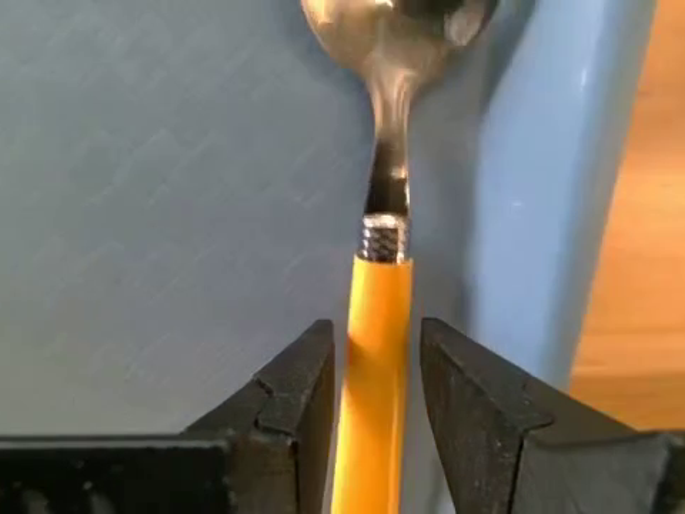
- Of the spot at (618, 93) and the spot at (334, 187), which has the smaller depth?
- the spot at (618, 93)
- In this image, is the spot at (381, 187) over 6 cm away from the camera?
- yes
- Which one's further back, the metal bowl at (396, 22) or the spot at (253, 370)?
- the spot at (253, 370)
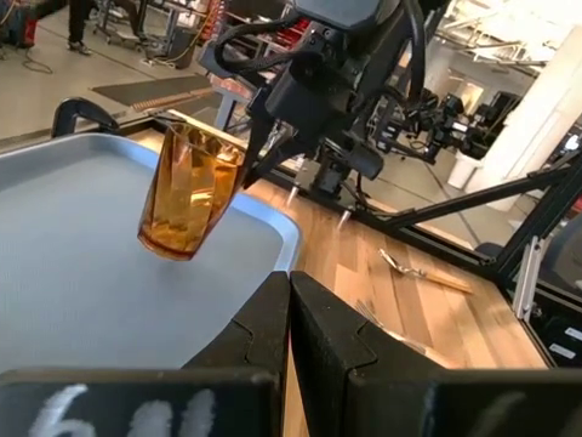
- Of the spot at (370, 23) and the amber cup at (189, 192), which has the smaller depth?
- the spot at (370, 23)
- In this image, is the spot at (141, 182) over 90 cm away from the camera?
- no
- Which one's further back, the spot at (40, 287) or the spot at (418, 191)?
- the spot at (418, 191)
